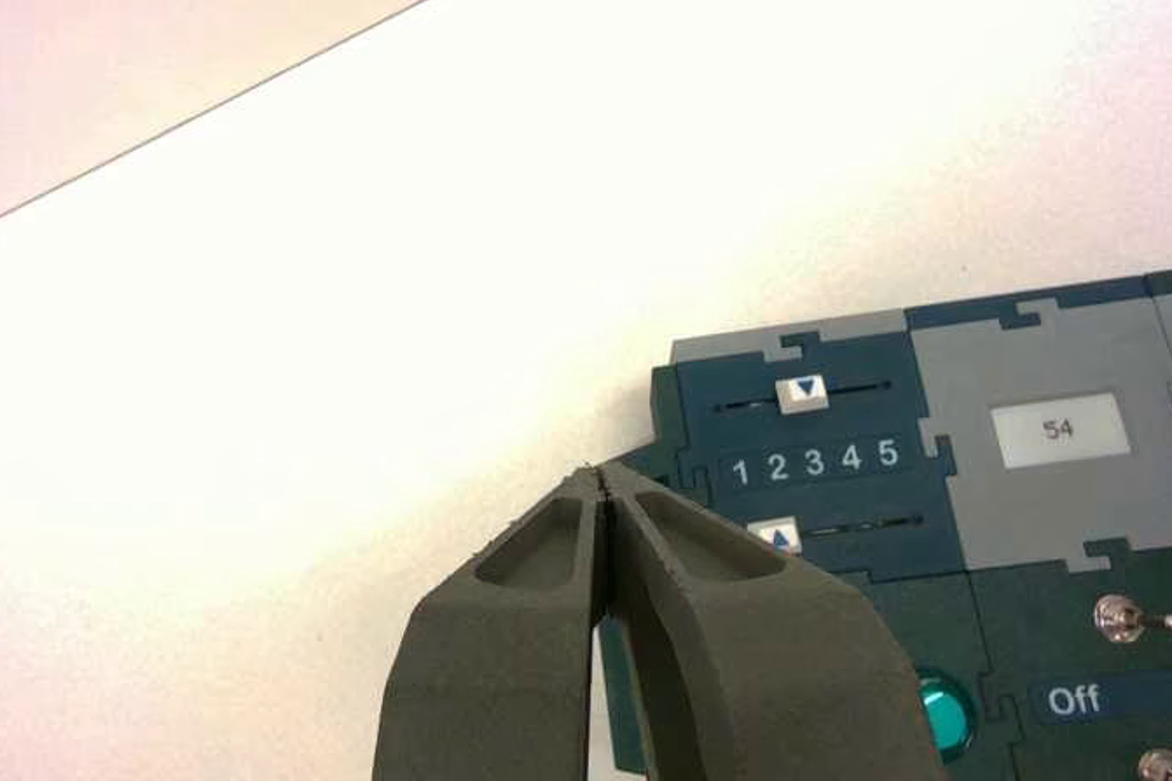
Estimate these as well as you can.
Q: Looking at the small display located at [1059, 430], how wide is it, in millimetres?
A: Somewhere near 24 millimetres.
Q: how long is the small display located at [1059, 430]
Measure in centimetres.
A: Approximately 5.0 centimetres.
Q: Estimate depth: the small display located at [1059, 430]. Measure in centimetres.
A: Estimated at 30.5 centimetres.
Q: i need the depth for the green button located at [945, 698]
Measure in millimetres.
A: Estimated at 279 millimetres.
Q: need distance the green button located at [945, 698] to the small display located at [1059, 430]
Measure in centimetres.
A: I'd say 11.7 centimetres.
